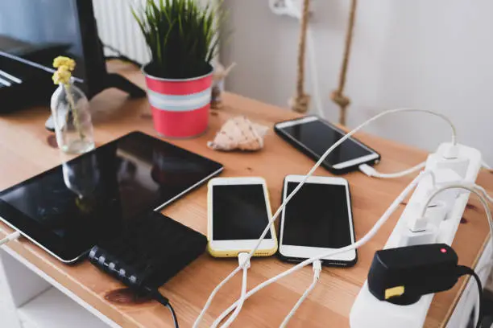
Input: If you measured the longest edge of the white phone with black screen at pixel column 323, row 139 and of the black charger adapter at pixel column 413, row 272, which would be greater? Reply in plain English.
Output: In real life, the white phone with black screen.
Input: width of the red plant pot at pixel column 180, row 104 in cm? Reply in plain English.
Output: Somewhere near 11.2 cm.
Input: how wide the yellow phone case at pixel column 234, row 252 is in cm? Reply in plain English.
Output: Just about 8.3 cm.
